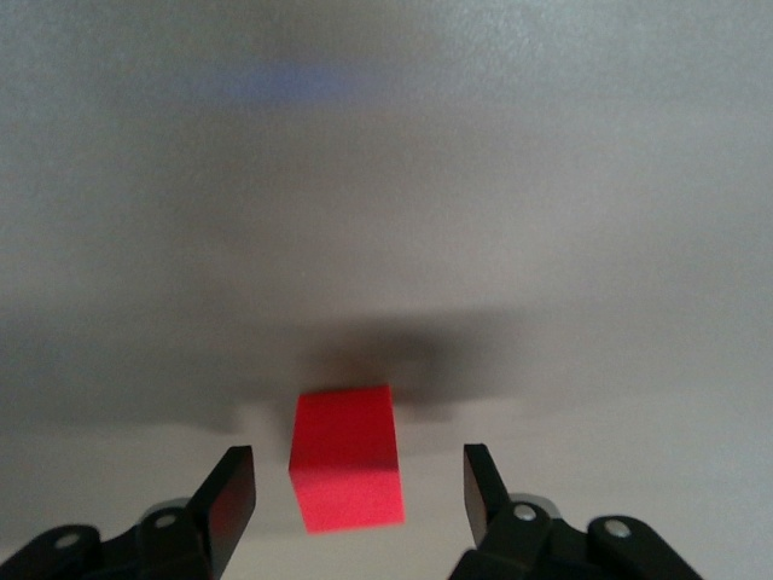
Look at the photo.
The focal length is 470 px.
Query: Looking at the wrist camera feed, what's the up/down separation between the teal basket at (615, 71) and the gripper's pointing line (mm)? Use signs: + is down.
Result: Can't see any teal basket.
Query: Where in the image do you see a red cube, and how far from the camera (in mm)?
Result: (347, 458), 145 mm
